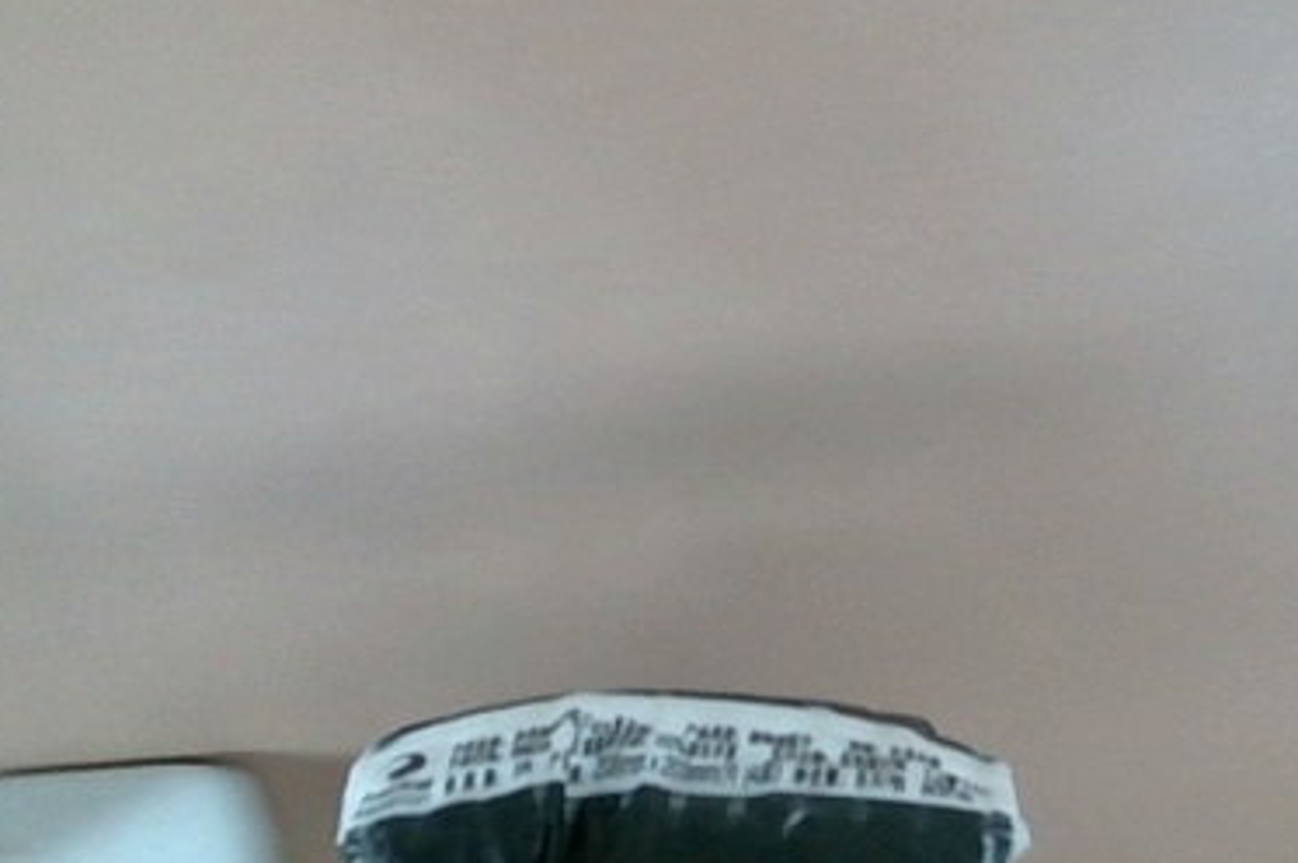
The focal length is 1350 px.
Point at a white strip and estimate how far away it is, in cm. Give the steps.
Position in the image: (603, 739)
Opposite edges: (357, 766), (1011, 777)
Size in the image = sqrt((1011 - 357)^2 + (777 - 766)^2) = 654 px
Real size ≈ 6.4 cm
Distance = focal length * real size / size in the image = 1350 * 6.4 / 654 = 13.2 cm
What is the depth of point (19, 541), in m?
0.481
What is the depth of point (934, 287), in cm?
39.1
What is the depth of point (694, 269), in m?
0.408
